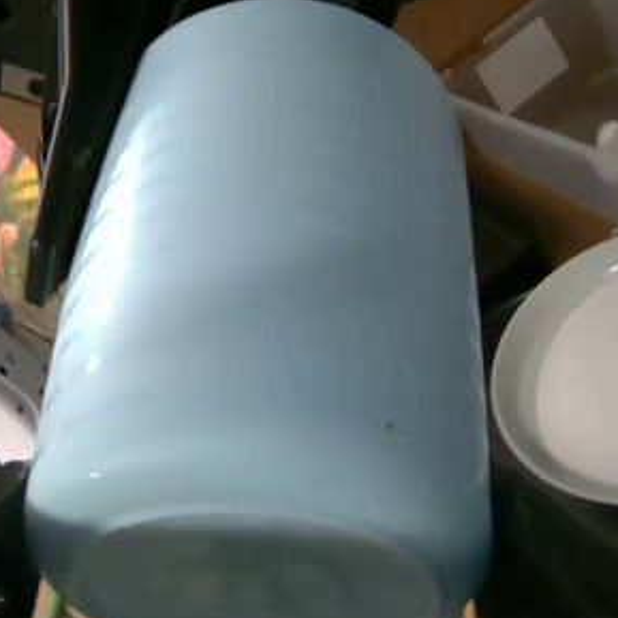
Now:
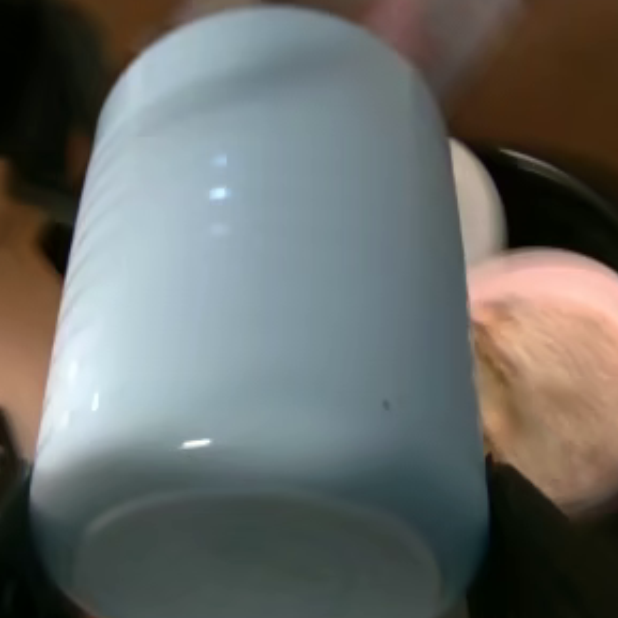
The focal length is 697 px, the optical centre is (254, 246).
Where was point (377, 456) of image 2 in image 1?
moved
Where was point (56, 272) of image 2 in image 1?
hidden
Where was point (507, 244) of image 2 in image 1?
out of view
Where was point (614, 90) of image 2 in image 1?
out of view
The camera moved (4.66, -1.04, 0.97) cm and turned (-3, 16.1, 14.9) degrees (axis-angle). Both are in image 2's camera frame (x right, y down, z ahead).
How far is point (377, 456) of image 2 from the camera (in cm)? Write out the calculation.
In image 1: it moved, so can't triangulate
Estimated depth ≈ 8.0 cm
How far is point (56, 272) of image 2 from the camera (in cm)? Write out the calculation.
In image 1: hidden, so can't triangulate
Estimated depth ≈ 76.1 cm
